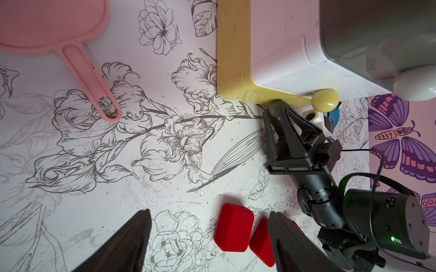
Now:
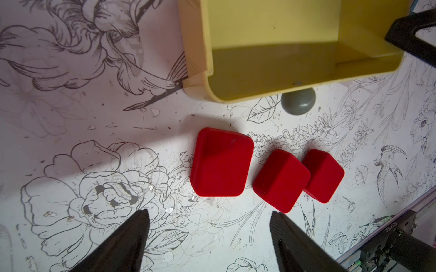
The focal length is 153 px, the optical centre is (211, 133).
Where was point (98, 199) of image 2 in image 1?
[160, 251]
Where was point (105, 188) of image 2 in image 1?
[166, 243]
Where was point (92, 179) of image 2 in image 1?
[161, 236]
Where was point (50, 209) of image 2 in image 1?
hidden
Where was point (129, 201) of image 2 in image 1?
[176, 253]
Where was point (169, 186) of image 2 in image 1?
[201, 243]
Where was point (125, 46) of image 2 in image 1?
[194, 157]
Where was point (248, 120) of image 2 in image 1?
[248, 197]
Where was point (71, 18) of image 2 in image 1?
[175, 145]
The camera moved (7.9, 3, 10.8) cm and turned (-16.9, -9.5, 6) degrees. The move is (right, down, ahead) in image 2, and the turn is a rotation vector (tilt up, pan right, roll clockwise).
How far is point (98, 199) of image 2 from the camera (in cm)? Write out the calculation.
Same point in image 1: (160, 251)
Lens distortion: small, but non-square pixels can throw off triangulation
Depth by eye ≈ 12.9 cm
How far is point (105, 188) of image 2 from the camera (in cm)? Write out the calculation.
Same point in image 1: (166, 243)
Lens distortion: small, but non-square pixels can throw off triangulation
Depth by eye ≈ 13.0 cm
